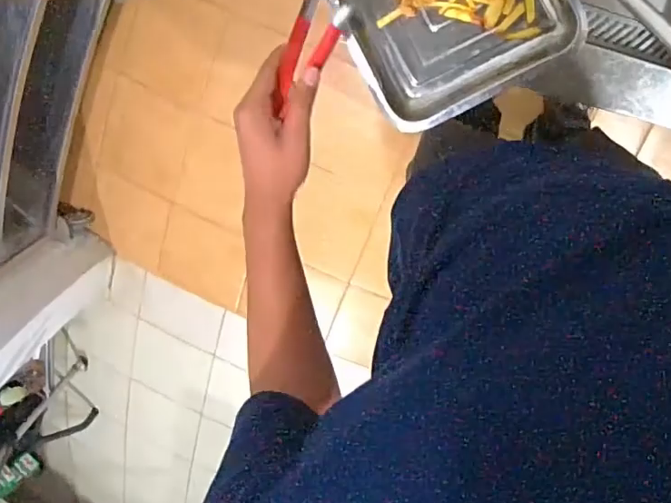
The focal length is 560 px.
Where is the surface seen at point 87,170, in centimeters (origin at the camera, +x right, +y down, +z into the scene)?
(-81.6, -21.4, 167.0)

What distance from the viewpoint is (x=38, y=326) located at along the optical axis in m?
1.49

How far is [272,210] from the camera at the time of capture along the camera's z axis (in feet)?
1.72

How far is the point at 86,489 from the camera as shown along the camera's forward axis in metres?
2.46

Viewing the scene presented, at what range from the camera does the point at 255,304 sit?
53.5cm

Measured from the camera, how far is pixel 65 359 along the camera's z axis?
2.04 m

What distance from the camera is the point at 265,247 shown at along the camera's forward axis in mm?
530

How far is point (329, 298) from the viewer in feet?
5.20

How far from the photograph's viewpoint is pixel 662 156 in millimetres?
1528

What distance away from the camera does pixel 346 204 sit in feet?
4.95
